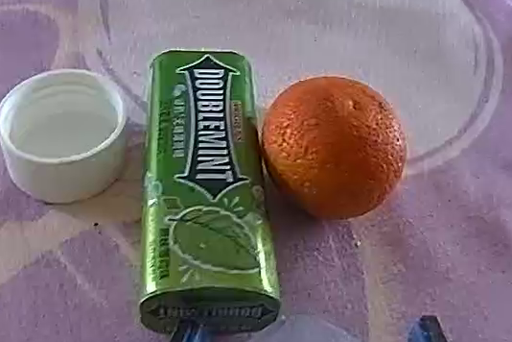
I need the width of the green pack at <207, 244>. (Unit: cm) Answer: Somewhere near 2.7 centimetres.
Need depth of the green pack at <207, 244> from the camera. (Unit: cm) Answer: Maybe 12.4 centimetres.
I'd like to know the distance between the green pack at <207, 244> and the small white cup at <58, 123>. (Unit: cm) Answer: They're about 6.3 centimetres apart.
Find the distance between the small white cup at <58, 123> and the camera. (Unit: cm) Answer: The small white cup at <58, 123> sits about 15.3 centimetres away.
